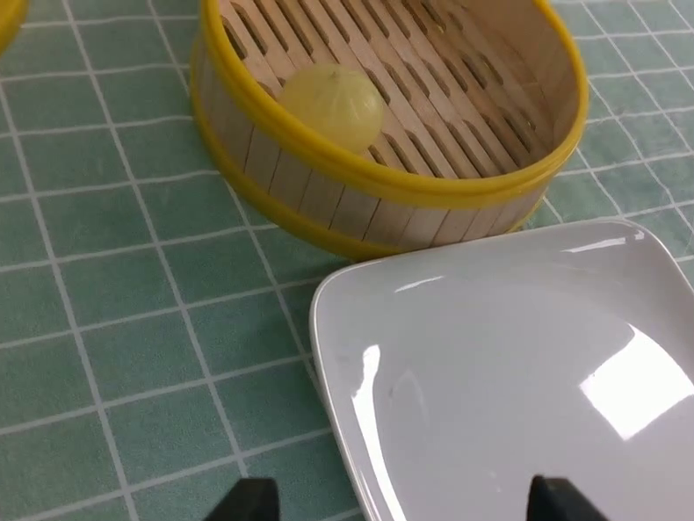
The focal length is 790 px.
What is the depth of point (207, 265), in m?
0.40
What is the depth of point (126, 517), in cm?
32.2
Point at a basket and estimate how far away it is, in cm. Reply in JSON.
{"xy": [473, 67], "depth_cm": 50.6}
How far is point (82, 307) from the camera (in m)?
0.37
